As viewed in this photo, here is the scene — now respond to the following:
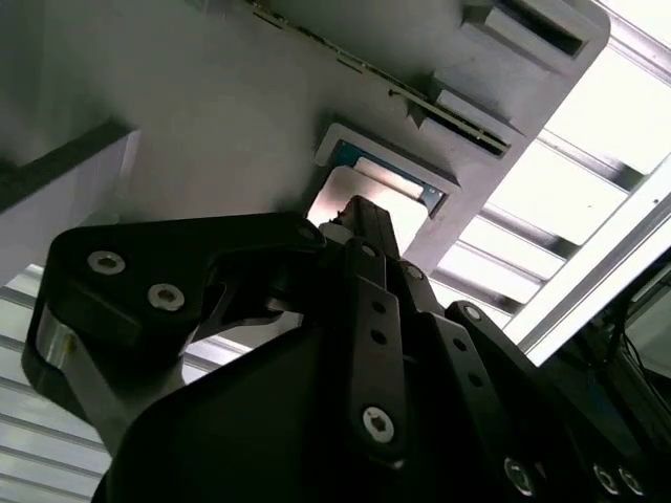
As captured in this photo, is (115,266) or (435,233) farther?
(435,233)

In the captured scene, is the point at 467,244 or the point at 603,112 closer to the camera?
the point at 603,112

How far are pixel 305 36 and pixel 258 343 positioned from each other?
159 mm

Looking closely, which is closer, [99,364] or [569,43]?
[99,364]

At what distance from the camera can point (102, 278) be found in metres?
0.073

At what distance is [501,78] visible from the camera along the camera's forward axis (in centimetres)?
15.2

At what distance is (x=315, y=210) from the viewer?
0.547 ft

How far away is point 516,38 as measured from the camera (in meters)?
0.124

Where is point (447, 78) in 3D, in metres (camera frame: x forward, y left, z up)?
(0.153, -0.042, 0.063)

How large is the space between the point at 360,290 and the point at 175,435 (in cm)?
5.3

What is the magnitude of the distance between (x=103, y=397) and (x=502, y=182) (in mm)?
166

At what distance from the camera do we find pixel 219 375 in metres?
0.070

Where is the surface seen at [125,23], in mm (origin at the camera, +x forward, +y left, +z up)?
(147, 75, 81)

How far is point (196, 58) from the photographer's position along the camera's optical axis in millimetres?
153

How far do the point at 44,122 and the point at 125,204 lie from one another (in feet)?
0.144

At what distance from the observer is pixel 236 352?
24.2 centimetres

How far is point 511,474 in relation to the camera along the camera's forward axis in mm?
66
